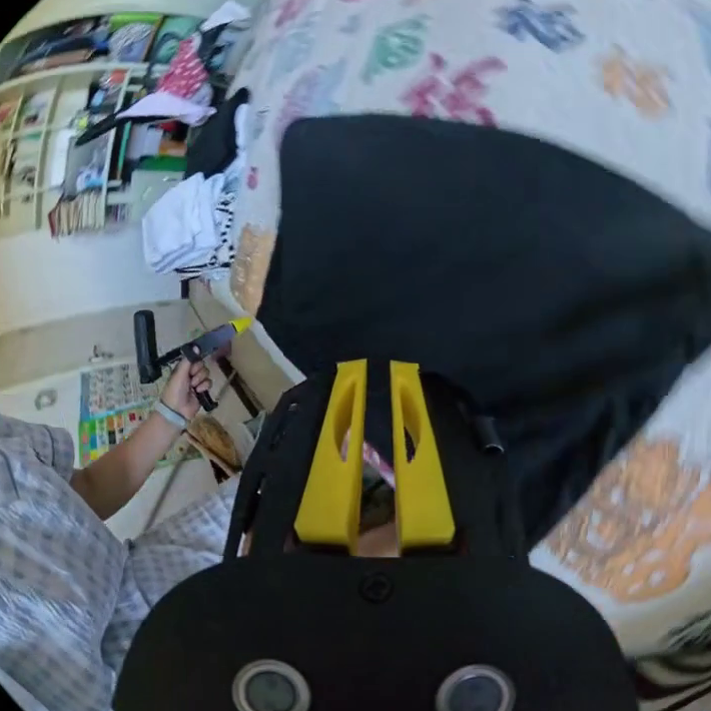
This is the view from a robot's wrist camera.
ok so the surface at (520,242) and the surface at (184,570), which one is further away from the camera in this shot
The surface at (184,570).
I want to know how far the surface at (300,336) is from the camera.
376 mm.
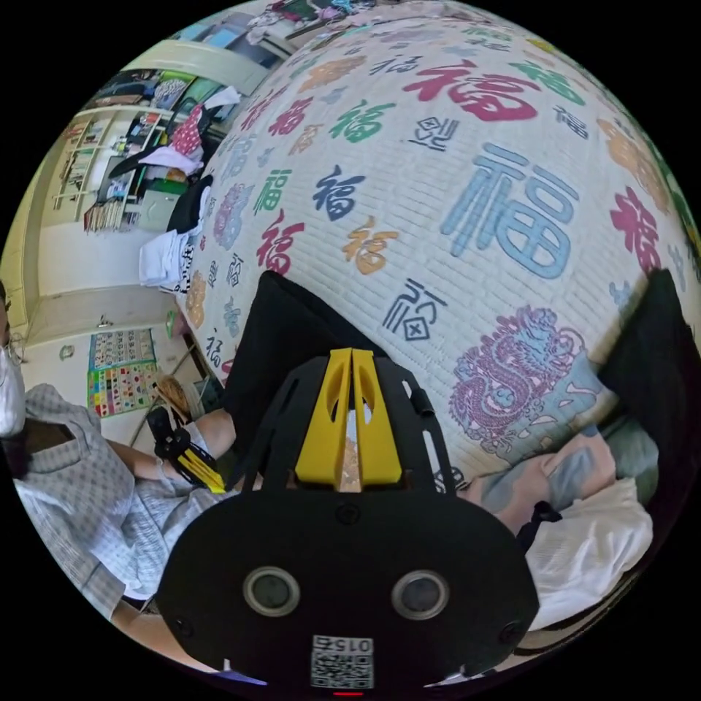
ok so the surface at (347,312) and the surface at (418,282), which one is further away from the camera in this shot
The surface at (347,312).
I want to know how far the surface at (210,291) is from the camera.
429 mm.
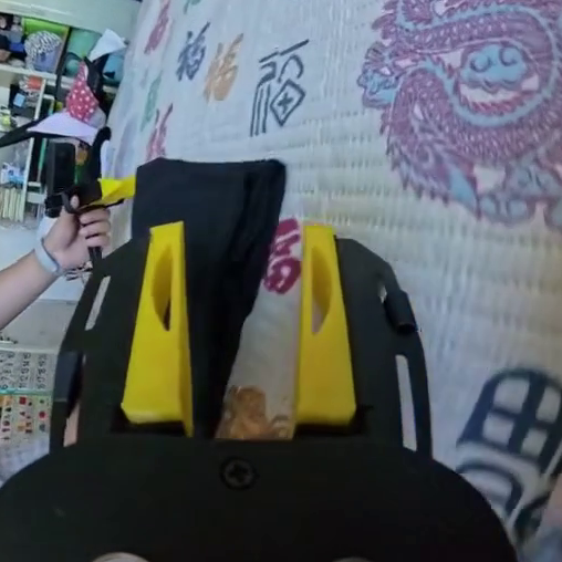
ok so the surface at (17,412) and the surface at (513,131), which one is further away from the camera in this shot
The surface at (17,412).
I want to know how far the surface at (188,40) is from the camera.
276 mm.
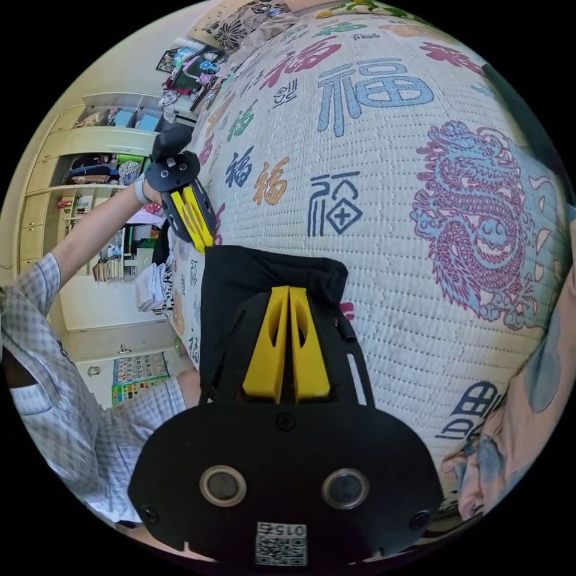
ok so the surface at (380,294) and the surface at (195,299), which one is further away from the camera in this shot
The surface at (195,299).
I want to know how far the surface at (145,234) is from the camera.
1667 mm.
